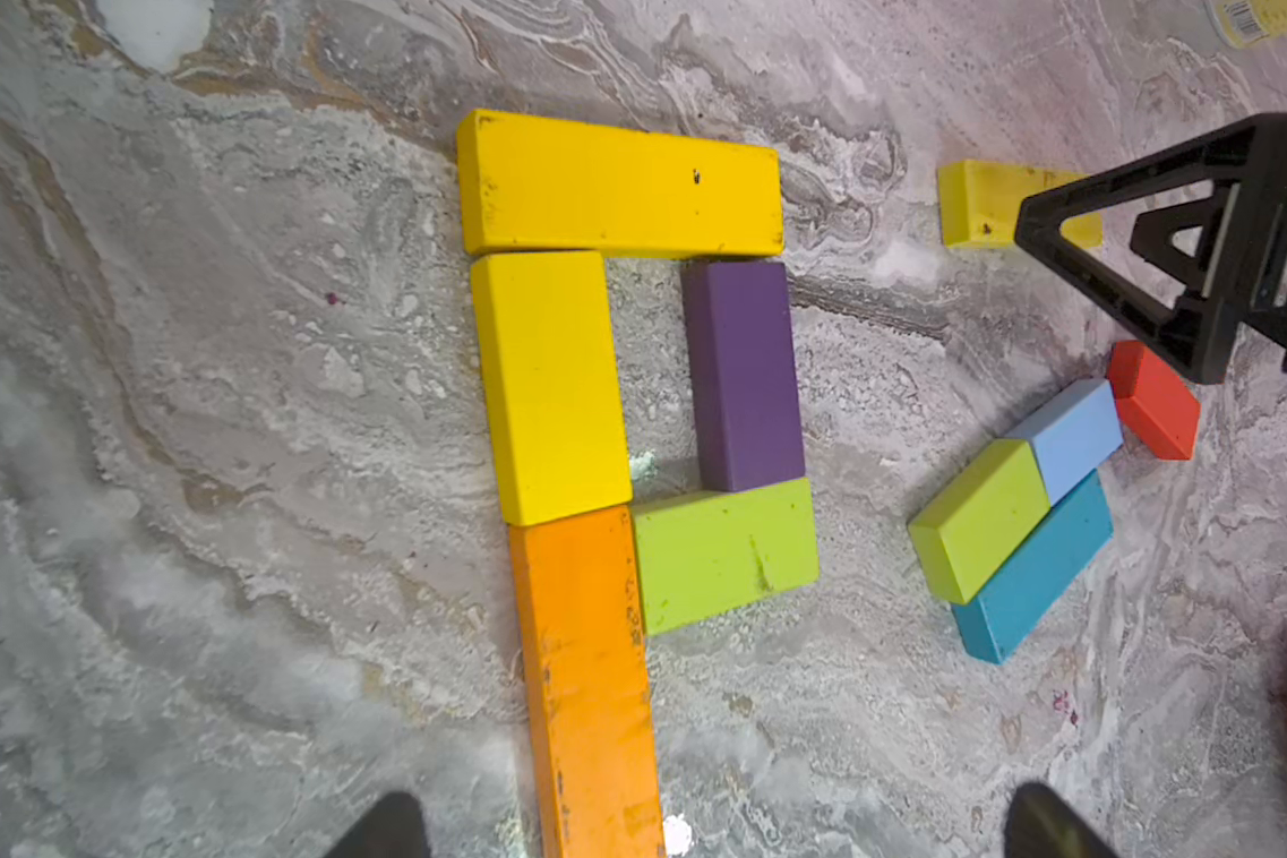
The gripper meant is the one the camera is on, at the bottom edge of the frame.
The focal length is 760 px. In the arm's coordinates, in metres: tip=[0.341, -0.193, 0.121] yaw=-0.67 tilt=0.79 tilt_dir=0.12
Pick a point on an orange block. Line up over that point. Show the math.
Orange block: pixel (586, 683)
Going straight down, the gripper lands at: (456, 641)
Error right in the picture ~ 0.027 m
Error up in the picture ~ -0.010 m
Picture right, in the arm's axes = (cos(yaw), sin(yaw)) = (cos(-0.67), sin(-0.67)) = (0.784, -0.621)
Picture up, in the arm's axes = (-sin(yaw), cos(yaw)) = (0.621, 0.784)
Move = error right * picture right + error up * picture up = 0.027 * (0.784, -0.621) + (-0.010) * (0.621, 0.784) = (0.015, -0.025) m
Goal = tip + move = (0.341, -0.193) + (0.015, -0.025) = (0.356, -0.218) m
Distance to move = sqrt(0.015**2 + (-0.025)**2) = 0.029 m
Lined up already (within 0.02 m)? 0.029 >= 0.02, so no
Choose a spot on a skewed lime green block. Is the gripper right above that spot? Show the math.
Skewed lime green block: pixel (722, 547)
Going straight down, the gripper lands at: (456, 641)
Error right in the picture ~ 0.068 m
Error up in the picture ~ 0.018 m
Picture right, in the arm's axes = (cos(yaw), sin(yaw)) = (cos(-0.67), sin(-0.67)) = (0.784, -0.621)
Picture up, in the arm's axes = (-sin(yaw), cos(yaw)) = (0.621, 0.784)
Move = error right * picture right + error up * picture up = 0.068 * (0.784, -0.621) + 0.018 * (0.621, 0.784) = (0.064, -0.028) m
Goal = tip + move = (0.341, -0.193) + (0.064, -0.028) = (0.405, -0.221) m
Distance to move = sqrt(0.064**2 + (-0.028)**2) = 0.070 m
Lined up (within 0.02 m)? 0.070 >= 0.02, so no
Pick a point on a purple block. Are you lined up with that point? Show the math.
Purple block: pixel (738, 320)
Going straight down, the gripper lands at: (456, 641)
Error right in the picture ~ 0.073 m
Error up in the picture ~ 0.077 m
Picture right, in the arm's axes = (cos(yaw), sin(yaw)) = (cos(-0.67), sin(-0.67)) = (0.784, -0.621)
Picture up, in the arm's axes = (-sin(yaw), cos(yaw)) = (0.621, 0.784)
Move = error right * picture right + error up * picture up = 0.073 * (0.784, -0.621) + 0.077 * (0.621, 0.784) = (0.105, 0.015) m
Goal = tip + move = (0.341, -0.193) + (0.105, 0.015) = (0.446, -0.178) m
Distance to move = sqrt(0.105**2 + 0.015**2) = 0.106 m
Lined up (within 0.02 m)? 0.106 >= 0.02, so no
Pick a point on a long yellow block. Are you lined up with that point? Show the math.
Long yellow block: pixel (564, 183)
Going straight down, the gripper lands at: (456, 641)
Error right in the picture ~ 0.019 m
Error up in the picture ~ 0.105 m
Picture right, in the arm's axes = (cos(yaw), sin(yaw)) = (cos(-0.67), sin(-0.67)) = (0.784, -0.621)
Picture up, in the arm's axes = (-sin(yaw), cos(yaw)) = (0.621, 0.784)
Move = error right * picture right + error up * picture up = 0.019 * (0.784, -0.621) + 0.105 * (0.621, 0.784) = (0.080, 0.071) m
Goal = tip + move = (0.341, -0.193) + (0.080, 0.071) = (0.421, -0.122) m
Distance to move = sqrt(0.080**2 + 0.071**2) = 0.107 m
Lined up (within 0.02 m)? 0.107 >= 0.02, so no
